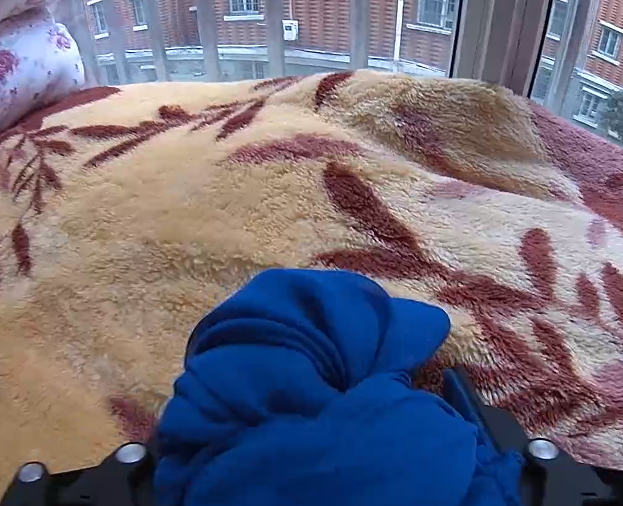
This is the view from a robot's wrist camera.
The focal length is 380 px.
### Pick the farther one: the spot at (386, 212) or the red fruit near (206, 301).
I can't answer that: there isn't a red fruit in the photo.

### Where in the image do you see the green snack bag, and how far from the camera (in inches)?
This photo doesn't show any green snack bag.

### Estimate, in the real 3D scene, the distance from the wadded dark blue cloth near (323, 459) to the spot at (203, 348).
I get 1.4 inches.

